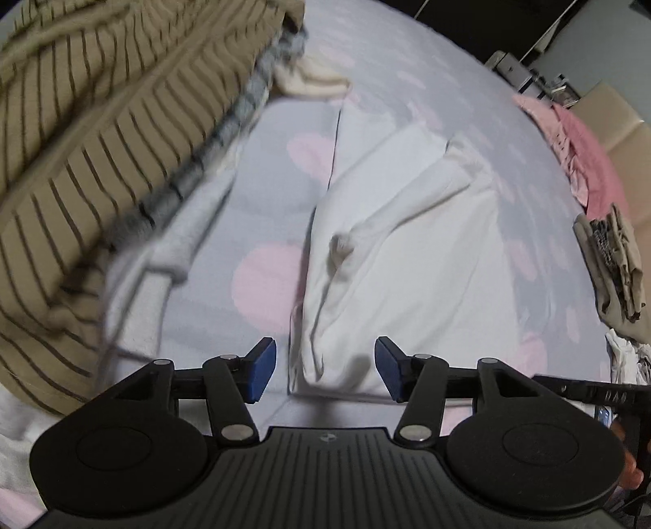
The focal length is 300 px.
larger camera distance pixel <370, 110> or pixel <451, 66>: Pixel <451, 66>
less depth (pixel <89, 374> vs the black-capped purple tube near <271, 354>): No black-capped purple tube visible
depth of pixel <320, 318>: 19.1 centimetres
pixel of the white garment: <386, 243>
